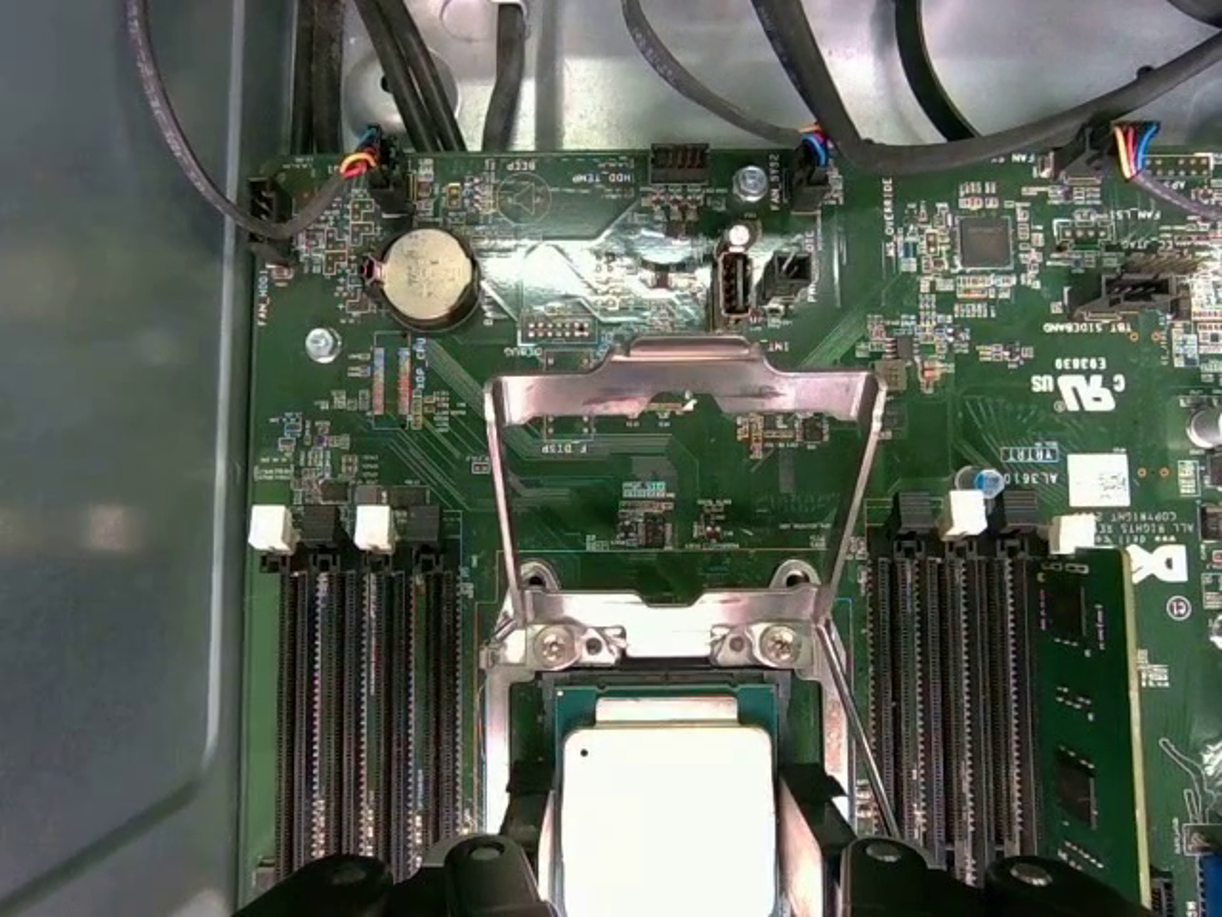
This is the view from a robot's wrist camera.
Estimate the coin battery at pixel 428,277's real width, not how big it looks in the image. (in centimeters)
Roughly 2.2 cm.
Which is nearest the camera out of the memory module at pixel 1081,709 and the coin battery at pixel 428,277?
The memory module is nearer.
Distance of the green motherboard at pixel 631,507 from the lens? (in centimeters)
Maybe 16.3 cm.
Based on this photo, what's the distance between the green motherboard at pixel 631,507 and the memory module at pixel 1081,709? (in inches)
I get 3.7 in.
